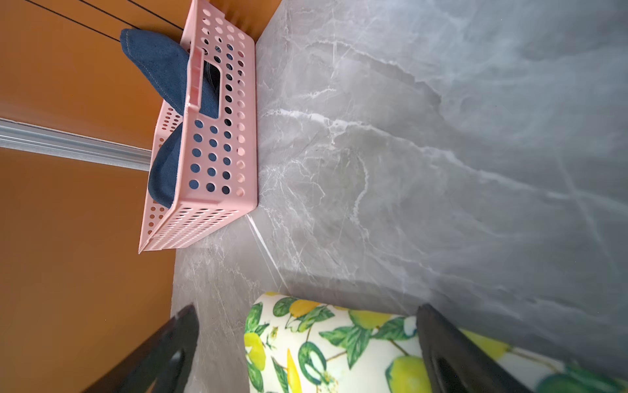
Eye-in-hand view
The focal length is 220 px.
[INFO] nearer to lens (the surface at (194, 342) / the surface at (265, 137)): surface at (194, 342)
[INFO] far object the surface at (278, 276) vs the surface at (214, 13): surface at (214, 13)
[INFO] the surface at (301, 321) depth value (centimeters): 13
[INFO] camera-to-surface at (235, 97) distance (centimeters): 26
